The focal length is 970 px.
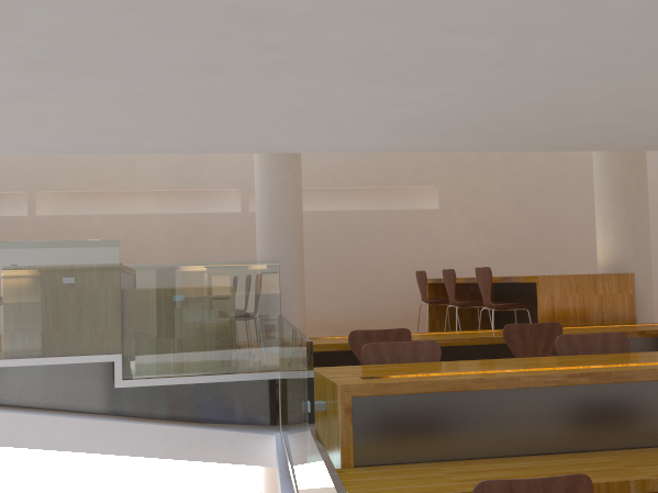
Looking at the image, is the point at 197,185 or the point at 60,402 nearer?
the point at 60,402

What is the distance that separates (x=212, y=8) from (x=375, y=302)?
389 inches

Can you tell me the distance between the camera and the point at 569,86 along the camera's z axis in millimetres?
1233

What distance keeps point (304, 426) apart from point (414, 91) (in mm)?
2829

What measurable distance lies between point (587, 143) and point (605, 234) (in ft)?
20.7

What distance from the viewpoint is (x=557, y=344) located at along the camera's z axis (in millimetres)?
4765

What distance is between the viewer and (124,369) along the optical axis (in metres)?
6.56

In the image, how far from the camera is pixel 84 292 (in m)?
6.52

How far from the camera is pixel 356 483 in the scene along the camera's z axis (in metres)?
3.39

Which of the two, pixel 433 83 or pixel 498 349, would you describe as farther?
pixel 498 349

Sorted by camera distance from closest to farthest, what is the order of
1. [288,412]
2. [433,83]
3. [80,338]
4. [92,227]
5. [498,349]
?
[433,83] → [288,412] → [80,338] → [498,349] → [92,227]

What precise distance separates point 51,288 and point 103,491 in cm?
445

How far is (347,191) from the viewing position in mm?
10895

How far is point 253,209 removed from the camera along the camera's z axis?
1072cm

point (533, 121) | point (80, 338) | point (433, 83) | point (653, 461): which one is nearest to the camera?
point (433, 83)

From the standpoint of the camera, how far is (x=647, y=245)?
25.6ft

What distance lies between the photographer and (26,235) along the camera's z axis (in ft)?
33.2

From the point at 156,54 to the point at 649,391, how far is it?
3339 millimetres

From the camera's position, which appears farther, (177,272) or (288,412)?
(177,272)

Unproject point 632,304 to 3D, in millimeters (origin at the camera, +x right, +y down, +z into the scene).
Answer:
(2273, 436, 7270)

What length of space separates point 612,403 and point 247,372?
339 cm

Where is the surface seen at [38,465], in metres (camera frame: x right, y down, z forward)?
(-2.99, 2.25, 10.16)

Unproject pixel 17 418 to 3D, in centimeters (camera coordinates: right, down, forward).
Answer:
(-201, 111, 635)
